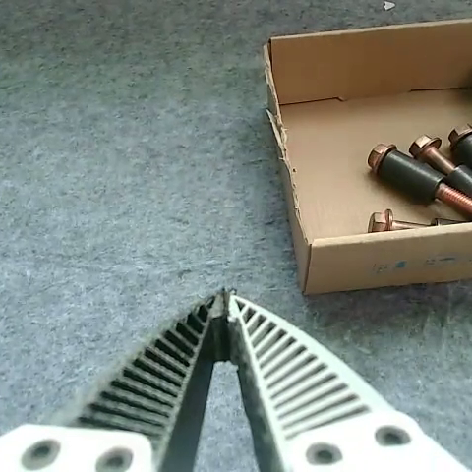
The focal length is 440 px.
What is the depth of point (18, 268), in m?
0.255
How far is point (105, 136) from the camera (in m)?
0.311
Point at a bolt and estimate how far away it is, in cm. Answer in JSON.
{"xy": [412, 176], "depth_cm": 25.3}
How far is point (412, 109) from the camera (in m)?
0.302
